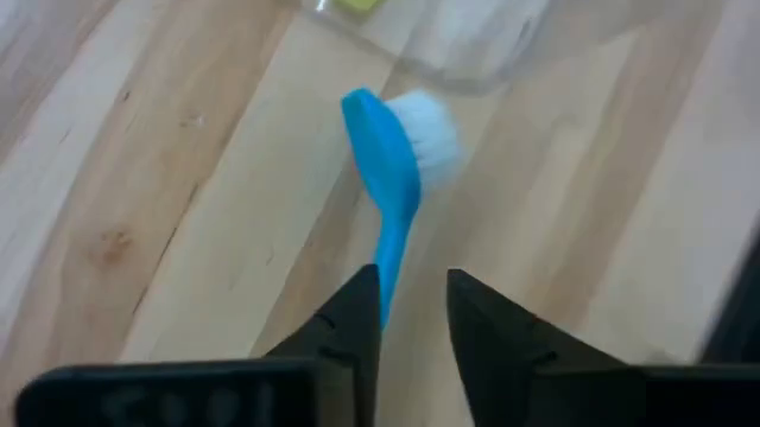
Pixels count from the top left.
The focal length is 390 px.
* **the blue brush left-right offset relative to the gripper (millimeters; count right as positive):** -4
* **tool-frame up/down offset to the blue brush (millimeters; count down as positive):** -37
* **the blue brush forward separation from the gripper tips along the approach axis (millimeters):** 41
